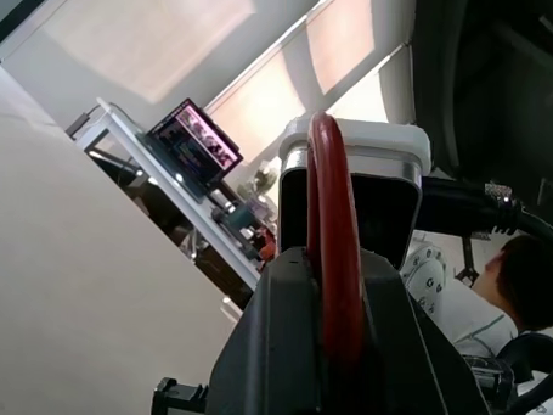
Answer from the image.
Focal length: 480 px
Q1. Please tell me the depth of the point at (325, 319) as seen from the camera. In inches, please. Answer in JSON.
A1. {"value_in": 2.6}

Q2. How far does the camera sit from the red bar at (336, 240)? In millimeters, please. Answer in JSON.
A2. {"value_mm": 68}

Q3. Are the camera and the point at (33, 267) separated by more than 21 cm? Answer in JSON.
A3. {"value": true}

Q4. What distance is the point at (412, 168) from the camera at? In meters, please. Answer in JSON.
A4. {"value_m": 0.141}

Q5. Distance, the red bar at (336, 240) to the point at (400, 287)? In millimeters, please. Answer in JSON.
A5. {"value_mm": 15}

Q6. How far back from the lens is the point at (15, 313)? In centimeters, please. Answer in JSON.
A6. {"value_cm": 24.7}

